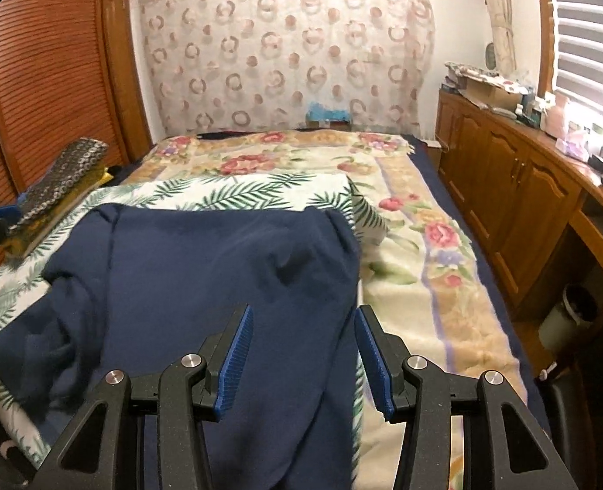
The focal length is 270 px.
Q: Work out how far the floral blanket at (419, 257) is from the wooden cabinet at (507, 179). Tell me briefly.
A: About 861 mm, straight-line.
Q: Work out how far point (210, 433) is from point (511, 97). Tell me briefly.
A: About 1746 mm, straight-line.
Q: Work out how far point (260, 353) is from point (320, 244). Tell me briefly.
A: About 102 mm, straight-line.
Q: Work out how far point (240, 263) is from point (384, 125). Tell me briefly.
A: About 2000 mm, straight-line.
